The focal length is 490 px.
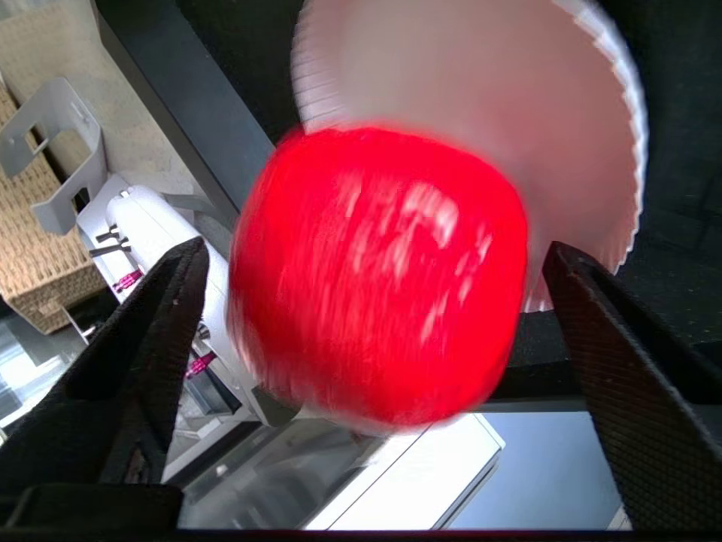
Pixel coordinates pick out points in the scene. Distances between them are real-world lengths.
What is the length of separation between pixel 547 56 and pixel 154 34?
0.185 meters

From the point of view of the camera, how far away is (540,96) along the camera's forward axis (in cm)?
11.5

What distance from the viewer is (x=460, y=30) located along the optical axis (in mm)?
119

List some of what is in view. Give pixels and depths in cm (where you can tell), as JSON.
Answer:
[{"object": "red apple", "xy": [379, 275]}, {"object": "white plate", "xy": [480, 113], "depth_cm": 12.9}]

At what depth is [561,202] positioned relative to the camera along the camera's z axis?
12.8 cm

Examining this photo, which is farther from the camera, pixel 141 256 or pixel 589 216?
pixel 141 256

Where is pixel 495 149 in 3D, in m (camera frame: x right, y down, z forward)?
(0.036, -0.033, 0.133)

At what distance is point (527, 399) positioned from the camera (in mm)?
171

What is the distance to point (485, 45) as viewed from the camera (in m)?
0.117

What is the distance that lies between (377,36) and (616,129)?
6.7 centimetres

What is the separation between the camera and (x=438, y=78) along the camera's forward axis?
131 millimetres

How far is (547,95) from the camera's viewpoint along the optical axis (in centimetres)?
11.4

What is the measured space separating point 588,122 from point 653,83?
1.4 centimetres

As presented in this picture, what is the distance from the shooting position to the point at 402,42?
0.429ft

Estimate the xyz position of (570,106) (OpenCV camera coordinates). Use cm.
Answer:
(4.7, -3.7, 11.1)

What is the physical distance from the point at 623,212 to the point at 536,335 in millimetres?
67
